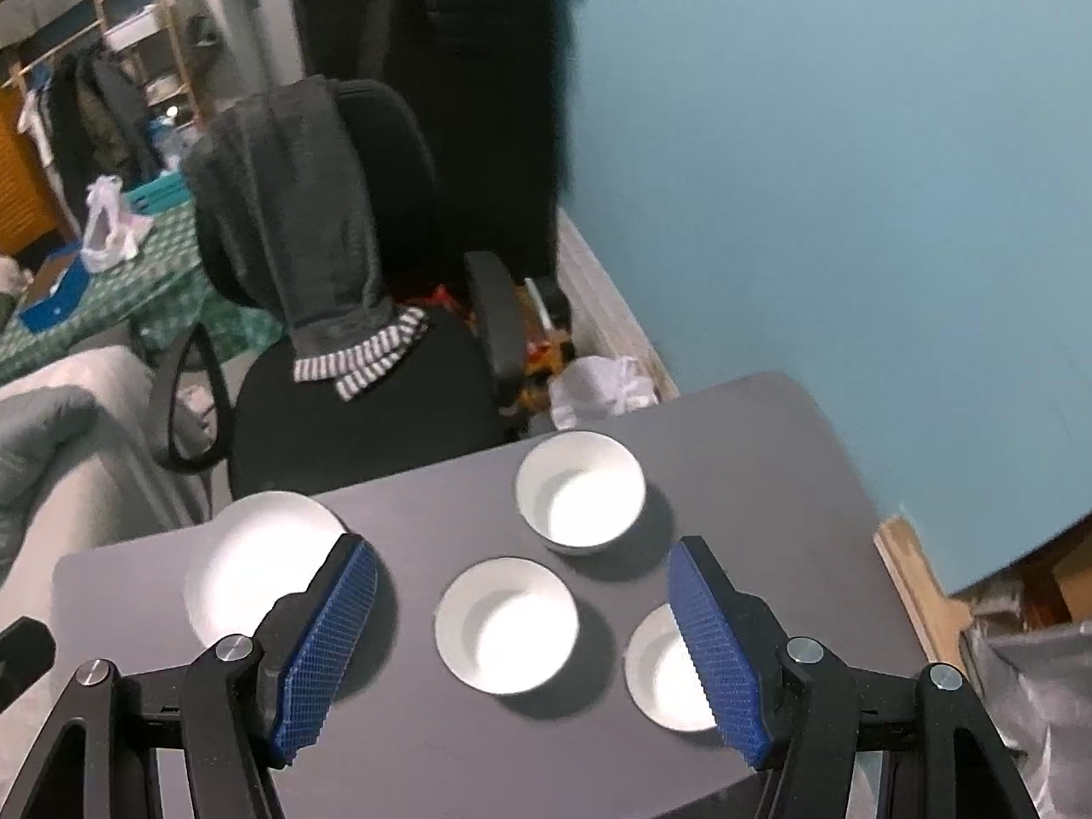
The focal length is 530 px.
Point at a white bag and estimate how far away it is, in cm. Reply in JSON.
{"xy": [594, 389], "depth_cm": 93.3}
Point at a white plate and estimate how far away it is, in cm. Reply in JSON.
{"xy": [268, 543], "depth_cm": 43.1}
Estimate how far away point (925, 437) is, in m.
0.37
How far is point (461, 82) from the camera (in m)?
0.83
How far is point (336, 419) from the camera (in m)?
0.79
